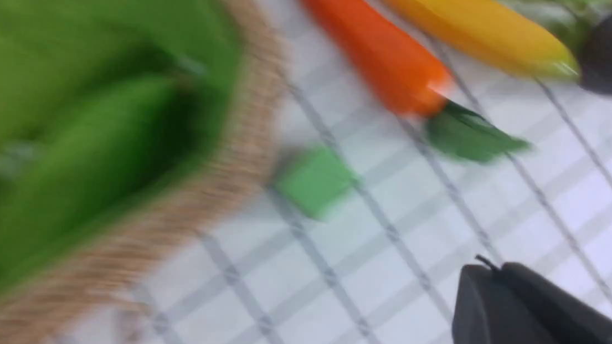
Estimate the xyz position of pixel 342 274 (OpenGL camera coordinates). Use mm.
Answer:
(22, -64, -311)

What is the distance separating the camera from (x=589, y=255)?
1.103 ft

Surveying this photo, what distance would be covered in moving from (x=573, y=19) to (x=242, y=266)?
0.820 feet

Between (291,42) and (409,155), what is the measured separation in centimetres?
10.6

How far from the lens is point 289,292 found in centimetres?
30.5

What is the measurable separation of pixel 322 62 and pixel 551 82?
0.522 feet

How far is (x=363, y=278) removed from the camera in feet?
1.026

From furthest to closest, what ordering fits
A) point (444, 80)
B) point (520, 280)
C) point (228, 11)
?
point (444, 80), point (228, 11), point (520, 280)

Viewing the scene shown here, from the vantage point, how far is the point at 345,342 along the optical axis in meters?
0.307

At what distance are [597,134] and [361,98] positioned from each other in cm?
16.7

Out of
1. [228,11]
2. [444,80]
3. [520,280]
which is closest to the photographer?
[520,280]

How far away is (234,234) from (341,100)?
110 mm

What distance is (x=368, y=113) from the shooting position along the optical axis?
12.90 inches

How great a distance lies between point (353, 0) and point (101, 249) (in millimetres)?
207

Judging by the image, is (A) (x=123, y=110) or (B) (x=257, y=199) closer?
(A) (x=123, y=110)

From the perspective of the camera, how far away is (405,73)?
0.288m

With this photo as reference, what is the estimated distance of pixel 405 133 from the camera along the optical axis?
32.9 centimetres

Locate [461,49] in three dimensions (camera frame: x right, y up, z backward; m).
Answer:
(0.095, 0.075, -0.309)

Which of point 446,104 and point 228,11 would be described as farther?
point 446,104

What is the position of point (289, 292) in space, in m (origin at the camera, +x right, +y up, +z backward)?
(-0.010, -0.073, -0.305)

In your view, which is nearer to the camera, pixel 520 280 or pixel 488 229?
pixel 520 280

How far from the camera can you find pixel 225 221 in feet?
0.994

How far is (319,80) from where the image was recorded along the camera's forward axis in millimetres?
326
